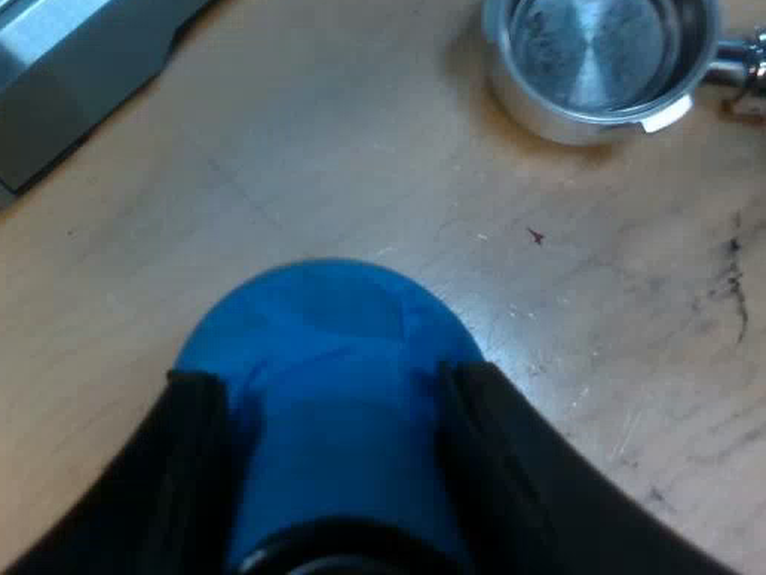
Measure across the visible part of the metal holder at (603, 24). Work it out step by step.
Physical size: about 6.0 cm
Edge pixels: (493, 47), (717, 9)
Size in the image = sqrt((717 - 493)^2 + (47 - 9)^2) = 227 px
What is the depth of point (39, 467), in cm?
26.4
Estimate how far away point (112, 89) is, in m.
0.261
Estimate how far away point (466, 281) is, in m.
0.276
